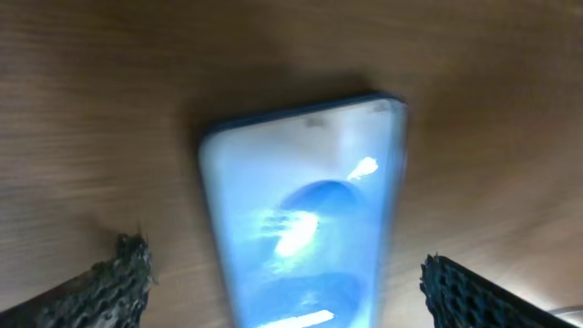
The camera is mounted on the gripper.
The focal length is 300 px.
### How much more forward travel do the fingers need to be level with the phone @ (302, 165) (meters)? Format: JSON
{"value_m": 0.032}

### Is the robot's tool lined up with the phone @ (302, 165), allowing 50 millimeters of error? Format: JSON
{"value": true}

